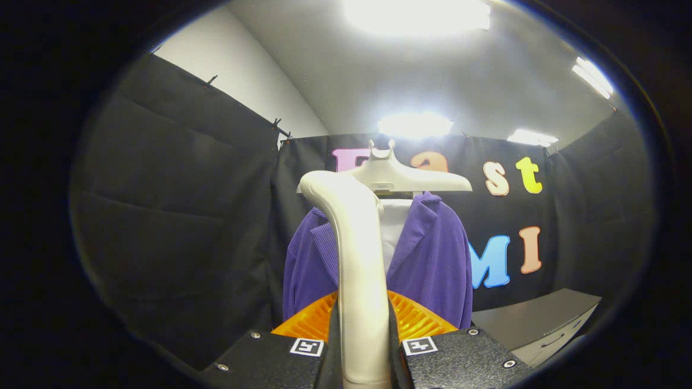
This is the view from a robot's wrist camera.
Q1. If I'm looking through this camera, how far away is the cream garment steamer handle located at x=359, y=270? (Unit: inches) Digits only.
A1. 4.3

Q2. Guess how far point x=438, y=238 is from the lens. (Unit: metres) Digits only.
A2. 0.304

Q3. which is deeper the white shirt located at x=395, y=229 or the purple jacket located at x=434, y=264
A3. white shirt

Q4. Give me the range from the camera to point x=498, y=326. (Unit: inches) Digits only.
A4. 11.3

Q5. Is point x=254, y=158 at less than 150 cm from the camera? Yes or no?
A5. Yes

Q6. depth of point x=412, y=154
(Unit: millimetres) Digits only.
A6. 982

